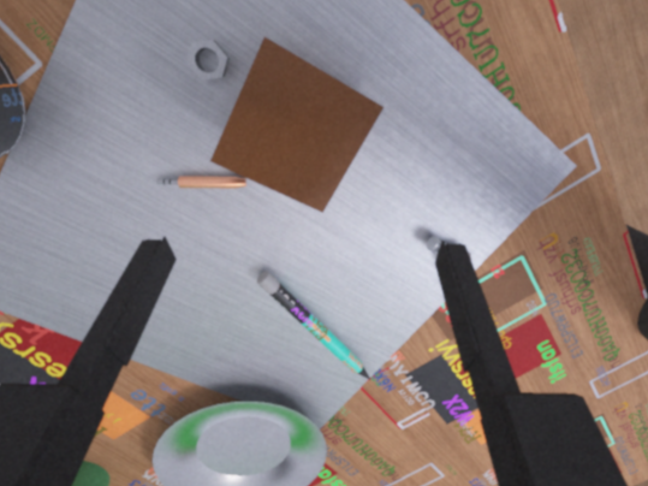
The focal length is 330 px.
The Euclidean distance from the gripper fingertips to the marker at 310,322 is 17cm.
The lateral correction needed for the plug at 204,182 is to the left.
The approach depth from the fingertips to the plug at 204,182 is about 9cm.
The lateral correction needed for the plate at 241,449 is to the left.
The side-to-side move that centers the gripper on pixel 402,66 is 5cm to the right.
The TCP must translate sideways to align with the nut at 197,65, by 7cm to the left.
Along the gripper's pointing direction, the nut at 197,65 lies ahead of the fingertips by 11cm.
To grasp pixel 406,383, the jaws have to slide right.
